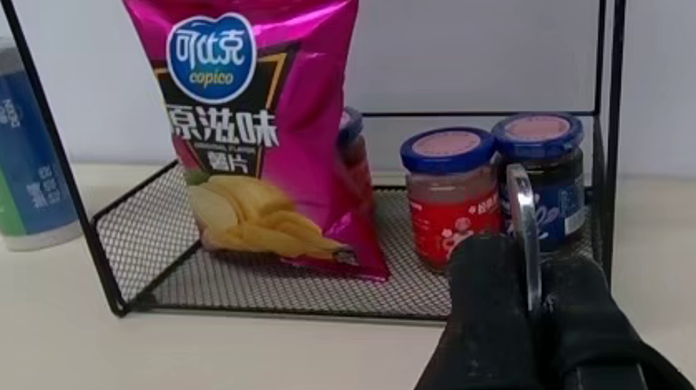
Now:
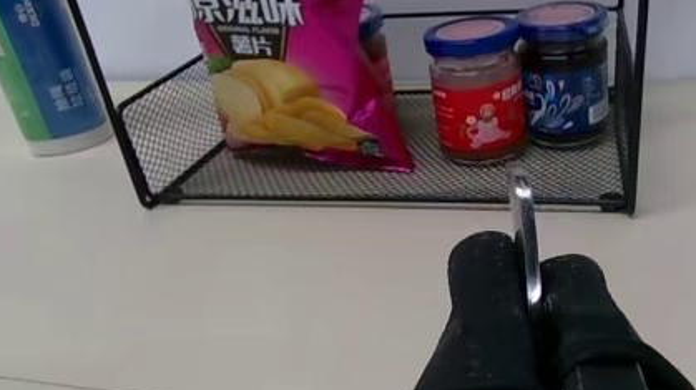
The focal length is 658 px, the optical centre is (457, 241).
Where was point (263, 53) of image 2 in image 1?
[239, 170]
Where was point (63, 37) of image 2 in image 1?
[43, 136]
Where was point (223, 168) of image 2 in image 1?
[197, 273]
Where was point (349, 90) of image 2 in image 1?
[325, 205]
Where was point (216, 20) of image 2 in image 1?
[194, 138]
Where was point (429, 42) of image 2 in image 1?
[405, 157]
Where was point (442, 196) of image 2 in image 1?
[416, 313]
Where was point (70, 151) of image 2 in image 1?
[44, 246]
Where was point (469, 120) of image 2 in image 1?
[445, 233]
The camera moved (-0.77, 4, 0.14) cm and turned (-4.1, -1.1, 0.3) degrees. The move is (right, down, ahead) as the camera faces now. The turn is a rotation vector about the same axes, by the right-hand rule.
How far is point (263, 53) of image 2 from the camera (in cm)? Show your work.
Same point in image 1: (239, 170)
Lens distortion: small
With the camera's turn undone = (239, 170) rotated by (4.1, 1.1, -0.3) degrees = (250, 124)
Shift in y = 124 - 53 = 71 px
Pixels from centre = 124 - 241 = -117 px
Depth = (focal length · move down - pixels from centre · move ahead) / shift = (658 · 4 - (-117) · 0.14) / 71 = (2632 - (-16.38)) / 71 = 2648.38 / 71 = 37.3 cm
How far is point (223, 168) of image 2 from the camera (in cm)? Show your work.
Same point in image 1: (197, 273)
Lens distortion: small
With the camera's turn undone = (197, 273) rotated by (4.1, 1.1, -0.3) degrees = (212, 227)
Shift in y = 227 - 168 = 59 px
Pixels from centre = 227 - 241 = -14 px
Depth = (focal length · move down - pixels from centre · move ahead) / shift = (658 · 4 - (-14) · 0.14) / 59 = (2632 - (-1.96)) / 59 = 2633.96 / 59 = 44.6 cm
